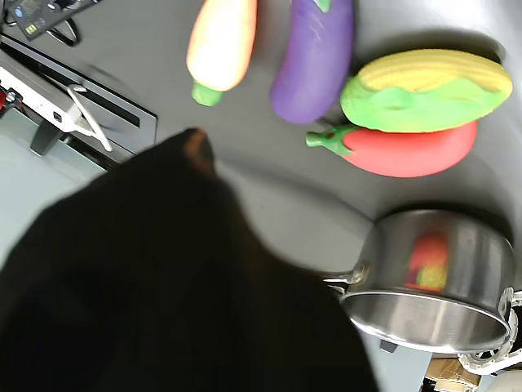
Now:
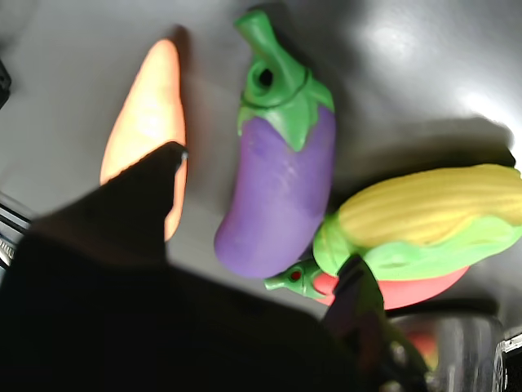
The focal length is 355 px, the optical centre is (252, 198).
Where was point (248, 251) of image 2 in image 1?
[292, 92]
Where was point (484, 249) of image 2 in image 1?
[464, 106]
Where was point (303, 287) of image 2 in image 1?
[335, 143]
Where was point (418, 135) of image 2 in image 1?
[417, 24]
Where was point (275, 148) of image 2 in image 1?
[311, 10]
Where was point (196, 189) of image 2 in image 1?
[262, 55]
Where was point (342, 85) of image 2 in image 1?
out of view
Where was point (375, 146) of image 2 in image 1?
[387, 29]
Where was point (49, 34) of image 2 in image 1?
out of view
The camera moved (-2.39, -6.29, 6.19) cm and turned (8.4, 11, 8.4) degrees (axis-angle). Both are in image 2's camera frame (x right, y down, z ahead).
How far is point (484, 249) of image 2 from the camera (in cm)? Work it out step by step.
Same point in image 1: (464, 106)
Lens distortion: too large to triangulate
Estimated depth ≈ 12.6 cm
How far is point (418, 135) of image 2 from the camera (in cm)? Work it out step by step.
Same point in image 1: (417, 24)
Lens distortion: too large to triangulate
Estimated depth ≈ 14.3 cm
